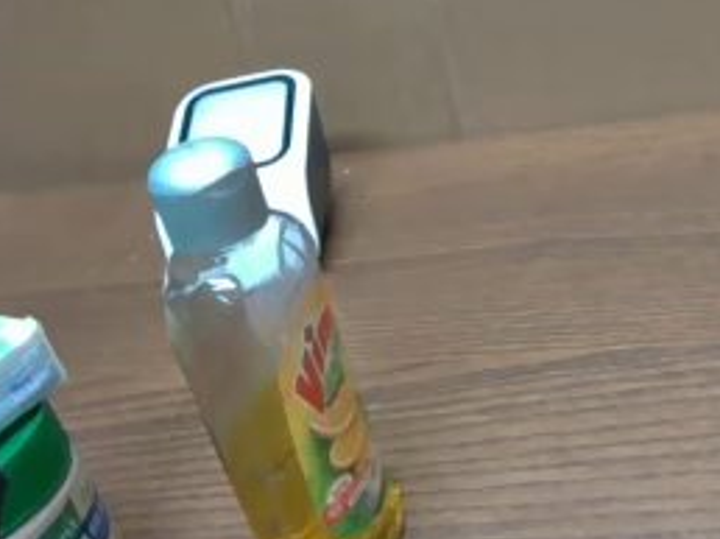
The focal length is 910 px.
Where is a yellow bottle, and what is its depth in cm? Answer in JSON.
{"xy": [249, 305], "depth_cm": 26.8}
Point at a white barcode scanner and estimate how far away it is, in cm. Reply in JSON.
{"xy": [255, 110], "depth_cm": 54.4}
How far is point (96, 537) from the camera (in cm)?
32.1
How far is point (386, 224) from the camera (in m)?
0.559
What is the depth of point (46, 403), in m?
0.311
